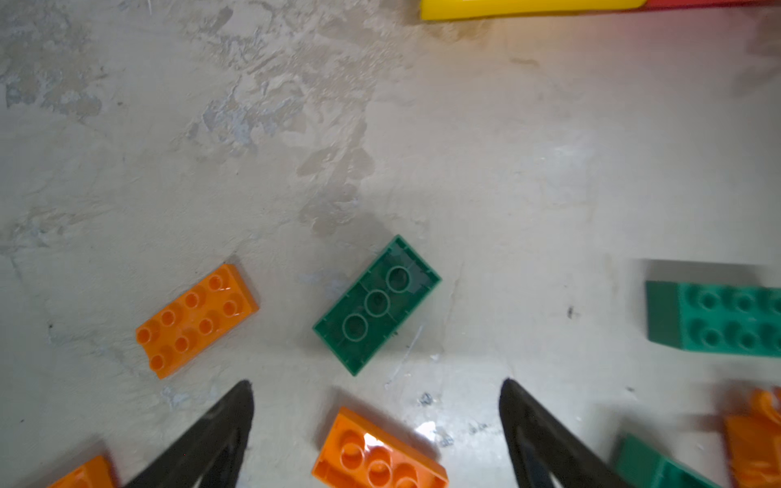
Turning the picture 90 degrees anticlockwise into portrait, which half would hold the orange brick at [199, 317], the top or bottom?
bottom
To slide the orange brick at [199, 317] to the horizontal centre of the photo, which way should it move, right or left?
right
